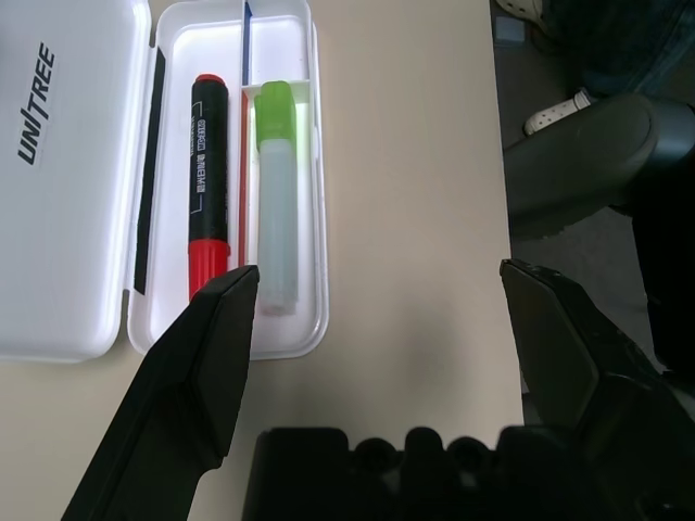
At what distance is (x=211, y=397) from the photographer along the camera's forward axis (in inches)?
3.40

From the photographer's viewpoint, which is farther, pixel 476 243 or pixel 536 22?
pixel 536 22

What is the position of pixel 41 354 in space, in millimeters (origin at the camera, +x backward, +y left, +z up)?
(-157, 112, -35)

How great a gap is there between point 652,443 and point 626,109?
35.9 centimetres

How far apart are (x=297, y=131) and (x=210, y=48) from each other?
0.077 metres

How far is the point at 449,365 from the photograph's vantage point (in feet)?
0.609

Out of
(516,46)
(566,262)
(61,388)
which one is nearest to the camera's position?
(61,388)

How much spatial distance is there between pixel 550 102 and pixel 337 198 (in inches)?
41.32

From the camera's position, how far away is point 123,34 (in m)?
0.218

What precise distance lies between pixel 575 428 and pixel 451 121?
17.8cm

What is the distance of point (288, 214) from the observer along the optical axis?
202 mm

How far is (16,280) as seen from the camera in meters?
0.147

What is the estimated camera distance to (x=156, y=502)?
72 millimetres

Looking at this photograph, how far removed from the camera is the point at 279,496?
57 mm

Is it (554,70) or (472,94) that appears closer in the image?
(472,94)

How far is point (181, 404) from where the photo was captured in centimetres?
7.9

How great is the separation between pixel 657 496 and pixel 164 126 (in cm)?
24.0

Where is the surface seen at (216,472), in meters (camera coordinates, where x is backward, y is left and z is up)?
(-0.175, 0.053, -0.088)

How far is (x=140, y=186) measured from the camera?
207mm

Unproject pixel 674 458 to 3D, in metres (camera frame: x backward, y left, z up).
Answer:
(-0.063, -0.049, -0.029)

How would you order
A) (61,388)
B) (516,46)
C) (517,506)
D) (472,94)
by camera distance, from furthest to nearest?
(516,46) > (472,94) > (61,388) > (517,506)

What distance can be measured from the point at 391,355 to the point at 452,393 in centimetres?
3.0
